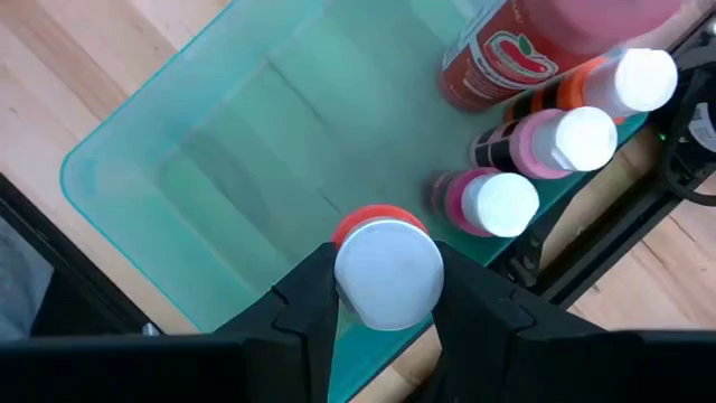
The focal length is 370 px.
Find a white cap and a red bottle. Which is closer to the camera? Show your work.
White cap: pixel (388, 259), depth ≈ 8.8 cm
Red bottle: pixel (528, 38), depth ≈ 13.5 cm
Depths: 8.8 < 13.5
Closer to the camera: white cap
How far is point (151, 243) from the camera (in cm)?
21.3
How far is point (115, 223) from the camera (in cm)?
19.6
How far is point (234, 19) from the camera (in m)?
0.241
